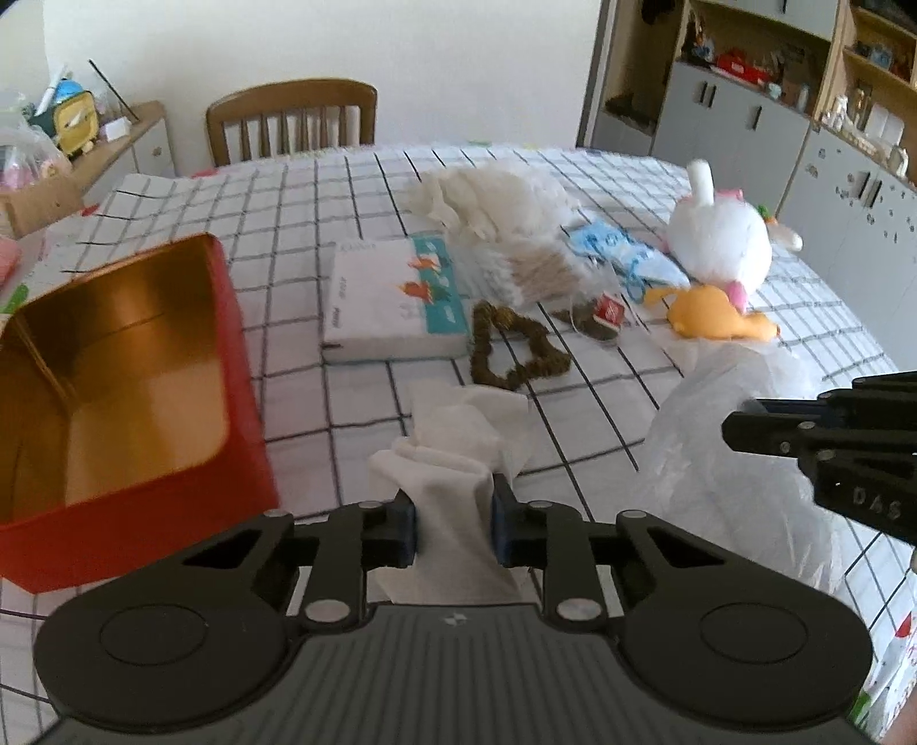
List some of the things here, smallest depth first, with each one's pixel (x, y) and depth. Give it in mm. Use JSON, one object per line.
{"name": "brown fuzzy ring", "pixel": [547, 360], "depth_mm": 239}
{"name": "white book", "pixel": [396, 299], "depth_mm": 258}
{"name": "clear plastic bag", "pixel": [600, 310], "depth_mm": 266}
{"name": "yellow toy", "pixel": [704, 311], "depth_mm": 277}
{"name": "clear plastic bag", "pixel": [518, 275], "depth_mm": 296}
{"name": "white plush toy", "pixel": [721, 240], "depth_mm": 304}
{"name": "white cabinet", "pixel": [152, 151], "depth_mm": 705}
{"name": "wooden chair", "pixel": [270, 120], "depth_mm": 903}
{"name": "red box", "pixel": [757, 77], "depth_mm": 1371}
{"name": "white cabinet", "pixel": [751, 142], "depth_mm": 1546}

